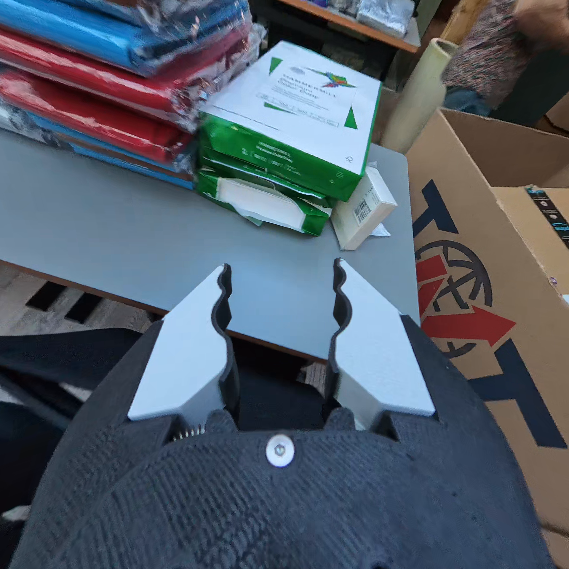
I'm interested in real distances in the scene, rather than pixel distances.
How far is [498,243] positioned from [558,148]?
0.76m

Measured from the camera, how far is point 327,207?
0.50m

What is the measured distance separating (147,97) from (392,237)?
0.54 m

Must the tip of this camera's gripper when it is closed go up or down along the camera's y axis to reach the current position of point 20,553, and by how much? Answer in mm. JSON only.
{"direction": "down", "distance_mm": 59}

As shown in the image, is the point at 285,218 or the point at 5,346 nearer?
the point at 5,346

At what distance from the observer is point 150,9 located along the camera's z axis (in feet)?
0.86

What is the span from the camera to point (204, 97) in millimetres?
366

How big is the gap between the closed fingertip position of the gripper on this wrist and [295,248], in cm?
35.6

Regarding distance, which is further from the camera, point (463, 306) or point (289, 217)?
point (463, 306)

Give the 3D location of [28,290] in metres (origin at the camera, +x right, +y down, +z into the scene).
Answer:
(-1.235, 0.028, 1.151)

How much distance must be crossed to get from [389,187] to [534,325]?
46.3cm

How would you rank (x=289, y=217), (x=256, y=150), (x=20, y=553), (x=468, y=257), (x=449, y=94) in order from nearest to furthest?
(x=20, y=553), (x=256, y=150), (x=289, y=217), (x=468, y=257), (x=449, y=94)

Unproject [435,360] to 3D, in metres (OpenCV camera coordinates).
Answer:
(0.047, 0.024, 0.074)

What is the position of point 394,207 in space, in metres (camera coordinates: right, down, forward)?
(0.199, -0.140, 0.432)

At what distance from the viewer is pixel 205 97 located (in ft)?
1.22

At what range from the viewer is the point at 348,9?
1448mm

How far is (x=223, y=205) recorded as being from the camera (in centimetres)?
50.7

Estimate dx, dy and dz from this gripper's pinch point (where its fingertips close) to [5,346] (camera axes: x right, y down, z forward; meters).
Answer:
(-0.285, 0.077, 0.092)

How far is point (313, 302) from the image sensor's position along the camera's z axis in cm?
44.7

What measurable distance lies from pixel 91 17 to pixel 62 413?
0.43 meters

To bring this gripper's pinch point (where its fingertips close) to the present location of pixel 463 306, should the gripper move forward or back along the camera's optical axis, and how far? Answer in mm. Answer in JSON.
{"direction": "forward", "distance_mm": 440}

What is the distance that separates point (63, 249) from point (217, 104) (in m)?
0.35

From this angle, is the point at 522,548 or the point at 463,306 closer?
the point at 522,548

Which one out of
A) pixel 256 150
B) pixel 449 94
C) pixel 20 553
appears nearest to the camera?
pixel 20 553

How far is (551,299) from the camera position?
16.81 inches

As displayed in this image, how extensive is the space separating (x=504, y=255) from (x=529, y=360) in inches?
8.45

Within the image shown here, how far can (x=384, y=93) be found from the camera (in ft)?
10.68
